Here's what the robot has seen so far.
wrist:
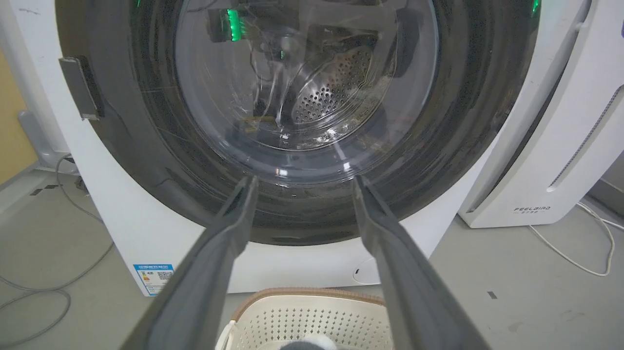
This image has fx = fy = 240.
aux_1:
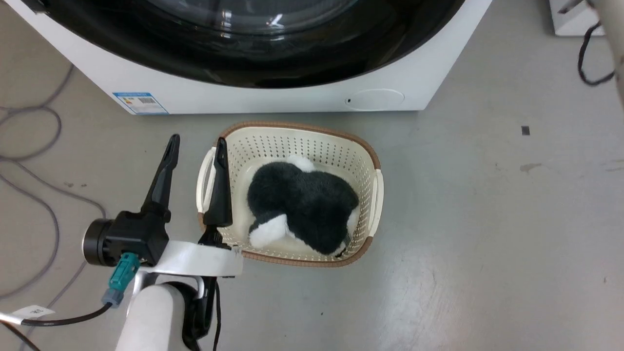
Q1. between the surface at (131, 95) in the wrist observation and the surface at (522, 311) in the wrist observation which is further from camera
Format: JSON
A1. {"value": "surface at (522, 311) in the wrist observation"}

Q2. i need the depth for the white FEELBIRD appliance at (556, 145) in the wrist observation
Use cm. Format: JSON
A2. {"value_cm": 57.8}

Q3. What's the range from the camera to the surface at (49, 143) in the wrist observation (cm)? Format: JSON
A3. {"value_cm": 78.5}

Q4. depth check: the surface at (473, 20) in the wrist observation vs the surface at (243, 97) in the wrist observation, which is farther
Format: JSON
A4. {"value": "surface at (243, 97) in the wrist observation"}

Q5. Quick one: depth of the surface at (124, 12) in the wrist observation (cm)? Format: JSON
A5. {"value_cm": 21.2}

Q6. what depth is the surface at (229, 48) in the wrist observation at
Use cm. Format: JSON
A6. {"value_cm": 28.5}

